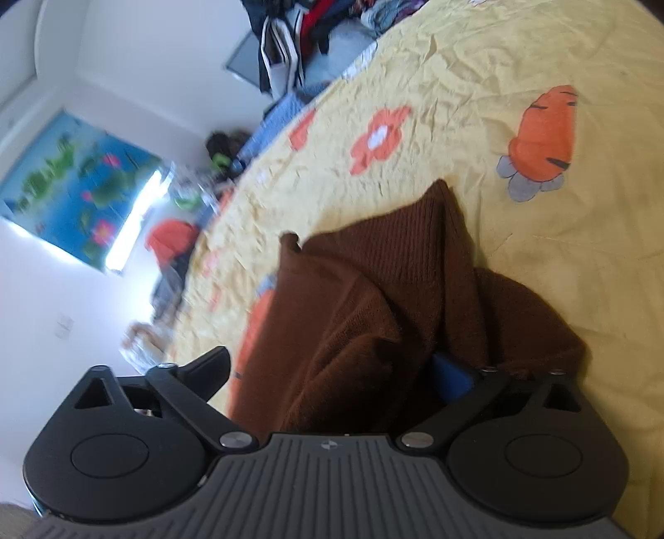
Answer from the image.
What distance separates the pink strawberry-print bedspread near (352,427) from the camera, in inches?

I can't tell, because I don't see any pink strawberry-print bedspread.

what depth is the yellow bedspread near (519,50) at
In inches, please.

Roughly 6.4 inches

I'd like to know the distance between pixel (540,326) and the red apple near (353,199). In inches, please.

This image doesn't seem to have a red apple in it.

